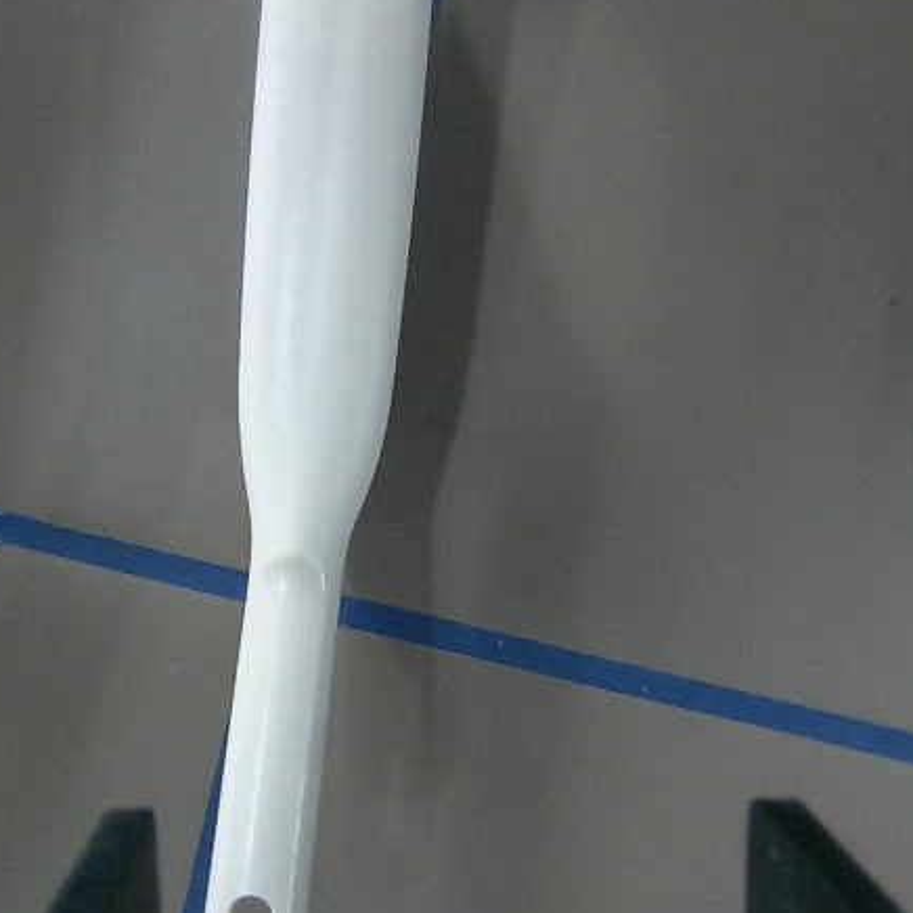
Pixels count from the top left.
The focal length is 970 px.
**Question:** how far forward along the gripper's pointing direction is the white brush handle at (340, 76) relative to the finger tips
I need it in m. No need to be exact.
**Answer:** 0.07

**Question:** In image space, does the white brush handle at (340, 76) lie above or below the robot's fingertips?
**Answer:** above

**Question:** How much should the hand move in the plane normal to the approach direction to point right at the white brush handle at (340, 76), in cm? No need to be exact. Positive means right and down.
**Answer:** [-2, -14]

